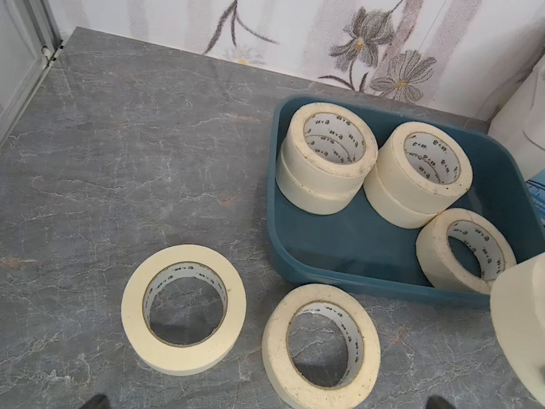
Would the centre of the photo get closer to the roll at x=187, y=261 if the roll were nudged slightly rightward? -> Yes.
Scanning sideways across the image, starting from which edge, right or left, would the roll turn up sooner? -> Left.
